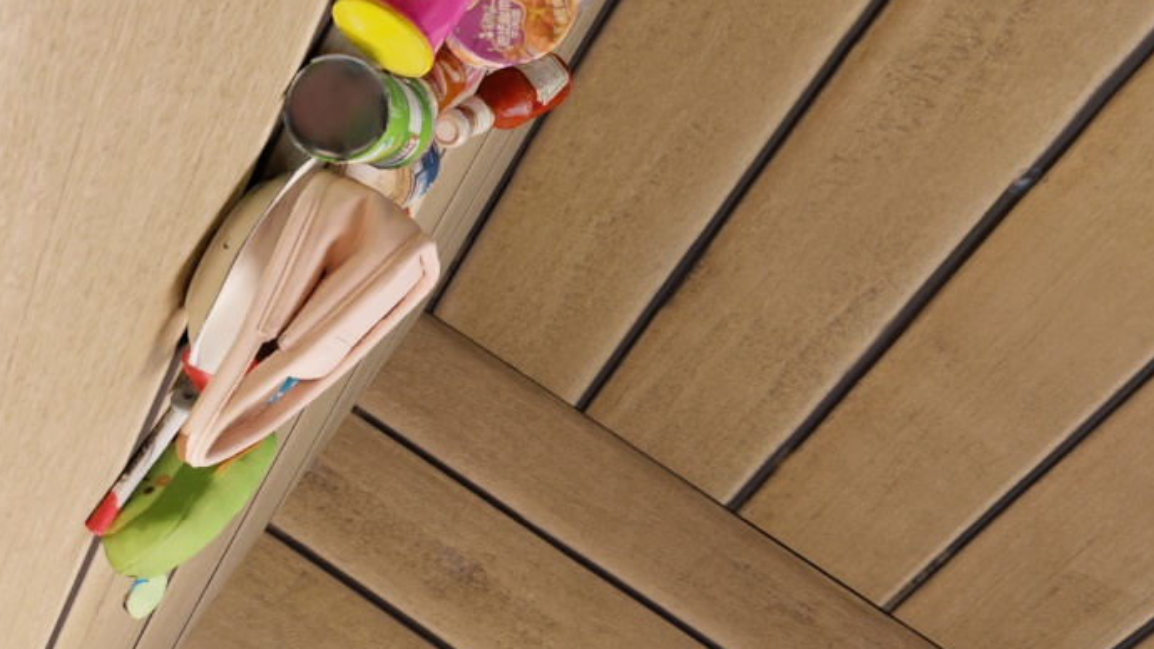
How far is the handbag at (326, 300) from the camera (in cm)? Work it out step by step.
Edge pixels: (181, 458), (416, 223)
True size across the view ≈ 23.6 cm
Size in the image = √((416 − 181)² + (458 − 223)²) = 332 px
Focal length ≈ 1530 px
Distance from the camera = focal length × true size / size in the image = 1530 × 23.6 / 332 = 108.8 cm
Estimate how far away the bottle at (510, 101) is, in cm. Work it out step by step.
Edge pixels: (434, 127), (570, 75)
True size across the view ≈ 13.4 cm
Size in the image = √((570 − 434)² + (127 − 75)²) = 146 px
Distance from the camera = focal length × true size / size in the image = 1530 × 13.4 / 146 = 140.4 cm
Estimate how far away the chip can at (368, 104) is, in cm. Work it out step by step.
Edge pixels: (281, 111), (437, 111)
True size across the view ≈ 10.9 cm
Size in the image = 437 − 281 = 156 px
Distance from the camera = focal length × true size / size in the image = 1530 × 10.9 / 156 = 106.9 cm
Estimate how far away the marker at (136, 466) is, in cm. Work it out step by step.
Edge pixels: (188, 393), (92, 535)
True size across the view ≈ 14.0 cm
Size in the image = √((188 − 92)² + (535 − 393)²) = 171 px
Distance from the camera = focal length × true size / size in the image = 1530 × 14.0 / 171 = 125.3 cm
